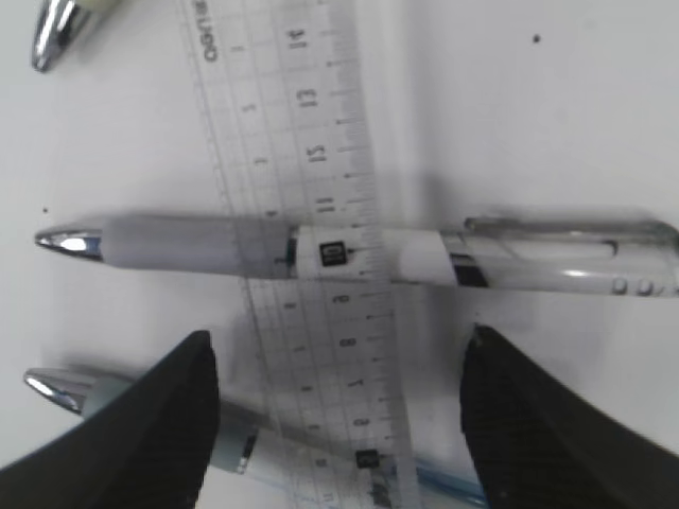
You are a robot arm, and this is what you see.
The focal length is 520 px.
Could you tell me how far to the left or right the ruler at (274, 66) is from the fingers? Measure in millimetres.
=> left: 12 millimetres
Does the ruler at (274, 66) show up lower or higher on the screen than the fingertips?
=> higher
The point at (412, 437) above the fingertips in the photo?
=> no
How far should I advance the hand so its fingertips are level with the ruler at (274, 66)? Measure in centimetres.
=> around 0.6 centimetres
